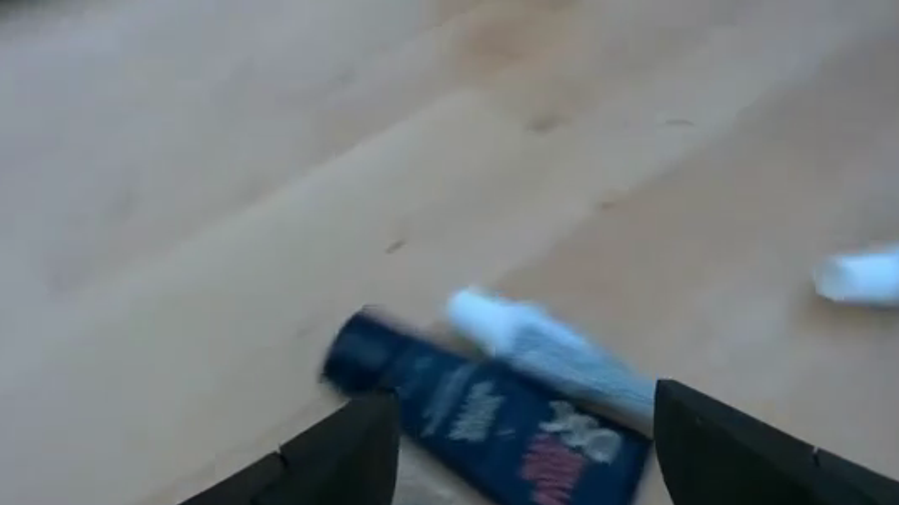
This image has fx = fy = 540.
the dark blue toiletry tube near <547, 457> left/right of gripper:
right
